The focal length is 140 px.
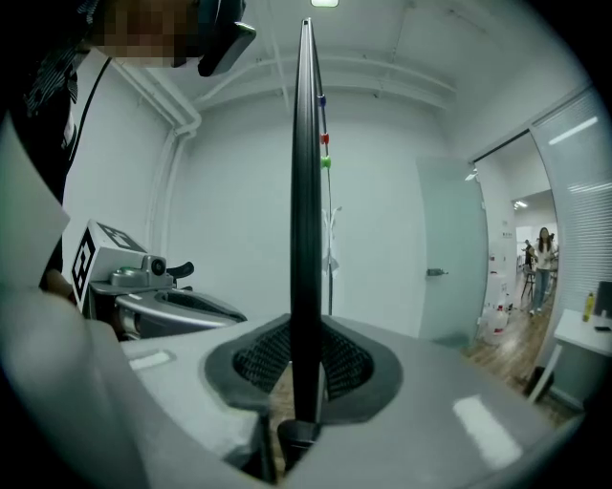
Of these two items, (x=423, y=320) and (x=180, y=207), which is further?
(x=180, y=207)

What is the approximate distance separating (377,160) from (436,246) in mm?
1168

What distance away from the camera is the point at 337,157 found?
143.0 centimetres

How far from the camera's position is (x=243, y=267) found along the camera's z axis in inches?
57.15

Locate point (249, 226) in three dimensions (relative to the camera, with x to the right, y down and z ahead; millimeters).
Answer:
(-600, -185, 1459)

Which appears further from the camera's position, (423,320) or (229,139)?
(229,139)

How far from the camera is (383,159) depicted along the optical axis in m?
1.394

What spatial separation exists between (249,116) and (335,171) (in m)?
1.464

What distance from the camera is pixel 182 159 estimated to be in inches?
56.03

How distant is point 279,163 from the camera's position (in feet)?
4.792

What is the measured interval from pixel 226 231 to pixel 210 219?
0.269m

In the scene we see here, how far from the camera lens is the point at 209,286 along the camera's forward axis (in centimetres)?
146.9

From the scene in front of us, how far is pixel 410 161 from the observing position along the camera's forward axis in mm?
1362

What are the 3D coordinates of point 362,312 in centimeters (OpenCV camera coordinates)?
(58.7, 70.9, 135.9)

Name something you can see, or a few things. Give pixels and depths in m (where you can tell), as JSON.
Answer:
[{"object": "distant person", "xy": [543, 263]}, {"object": "door", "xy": [440, 257], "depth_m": 1.269}]

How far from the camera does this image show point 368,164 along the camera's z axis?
1405 mm

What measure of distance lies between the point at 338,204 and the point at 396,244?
721 mm
